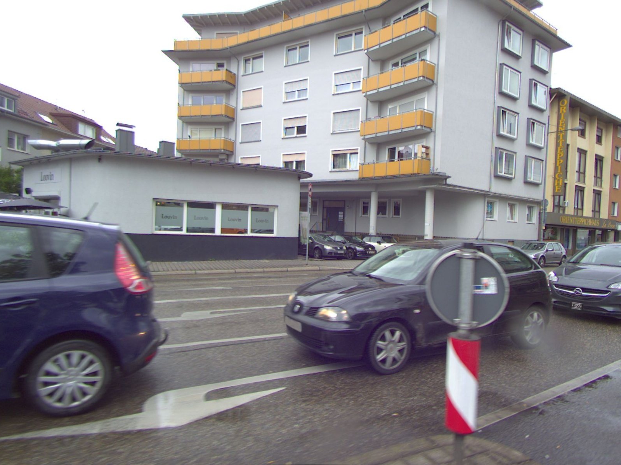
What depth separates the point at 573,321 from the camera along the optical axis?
700 centimetres

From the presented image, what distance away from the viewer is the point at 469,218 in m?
25.7

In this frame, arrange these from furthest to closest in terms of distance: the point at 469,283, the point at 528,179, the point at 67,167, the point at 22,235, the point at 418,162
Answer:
the point at 528,179 → the point at 418,162 → the point at 67,167 → the point at 22,235 → the point at 469,283

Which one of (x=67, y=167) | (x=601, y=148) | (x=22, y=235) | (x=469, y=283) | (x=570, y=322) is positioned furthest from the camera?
(x=601, y=148)

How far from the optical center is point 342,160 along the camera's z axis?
2866cm

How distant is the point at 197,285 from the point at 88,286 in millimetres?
6942

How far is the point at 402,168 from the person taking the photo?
23.2 m

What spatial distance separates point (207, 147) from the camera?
32.8 m

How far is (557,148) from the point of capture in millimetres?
30325

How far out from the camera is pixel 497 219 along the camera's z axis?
2724cm

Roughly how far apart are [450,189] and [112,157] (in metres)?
20.8

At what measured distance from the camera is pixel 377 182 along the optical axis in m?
26.7

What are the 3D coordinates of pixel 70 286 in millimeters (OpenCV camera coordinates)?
(-1935, 423, 3104)

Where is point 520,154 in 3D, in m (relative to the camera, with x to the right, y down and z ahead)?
(15.47, -5.51, 28.08)

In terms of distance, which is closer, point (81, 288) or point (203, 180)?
point (81, 288)

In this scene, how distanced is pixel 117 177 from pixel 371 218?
55.0ft

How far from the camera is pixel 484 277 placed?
6.96 feet

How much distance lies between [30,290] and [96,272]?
0.46m

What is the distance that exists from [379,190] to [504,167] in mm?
8714

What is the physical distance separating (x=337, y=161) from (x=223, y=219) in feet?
44.9

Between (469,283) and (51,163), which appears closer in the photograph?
(469,283)

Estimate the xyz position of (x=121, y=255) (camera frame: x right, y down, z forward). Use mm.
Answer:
(-1725, 200, 3505)

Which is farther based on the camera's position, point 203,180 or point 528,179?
point 528,179
